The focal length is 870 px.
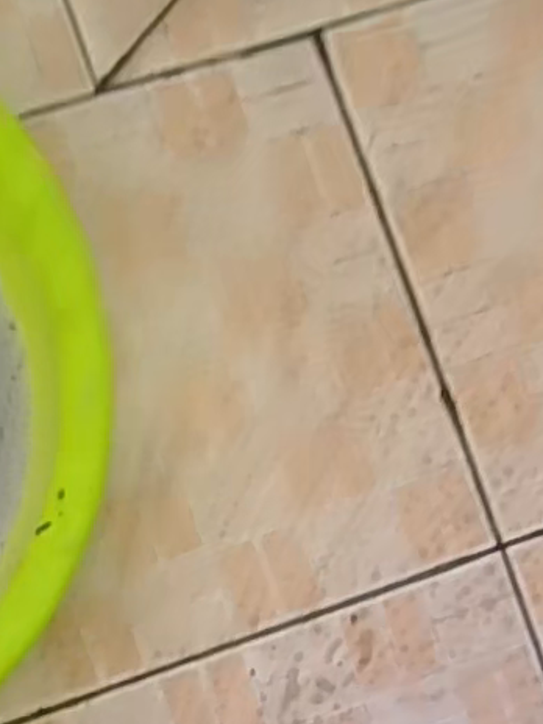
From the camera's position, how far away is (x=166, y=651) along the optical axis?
43.4 centimetres

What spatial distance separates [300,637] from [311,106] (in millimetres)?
293

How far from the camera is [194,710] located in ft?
1.407

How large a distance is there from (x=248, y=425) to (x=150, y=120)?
174 mm

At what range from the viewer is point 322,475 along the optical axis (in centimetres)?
47.5

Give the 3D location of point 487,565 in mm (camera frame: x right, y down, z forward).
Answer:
(119, 112, 479)

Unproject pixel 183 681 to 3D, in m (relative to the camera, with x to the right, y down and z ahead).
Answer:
(-0.045, 0.166, 0.432)

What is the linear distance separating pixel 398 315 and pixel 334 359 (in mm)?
44

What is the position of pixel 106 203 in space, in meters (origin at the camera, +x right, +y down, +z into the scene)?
(-0.090, -0.082, 0.493)

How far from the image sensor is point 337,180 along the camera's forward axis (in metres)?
0.524

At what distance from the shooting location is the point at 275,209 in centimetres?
51.3

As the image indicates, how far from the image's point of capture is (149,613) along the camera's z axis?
0.438 meters

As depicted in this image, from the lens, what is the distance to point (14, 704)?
1.346 feet

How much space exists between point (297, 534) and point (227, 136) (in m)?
0.222

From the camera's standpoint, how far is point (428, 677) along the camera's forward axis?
1.496ft

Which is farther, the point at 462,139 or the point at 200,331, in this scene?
the point at 462,139

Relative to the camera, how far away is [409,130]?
1.770 ft

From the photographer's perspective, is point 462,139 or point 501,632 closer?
point 501,632

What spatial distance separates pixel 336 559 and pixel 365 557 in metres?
0.016

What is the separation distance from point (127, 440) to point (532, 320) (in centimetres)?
24.0
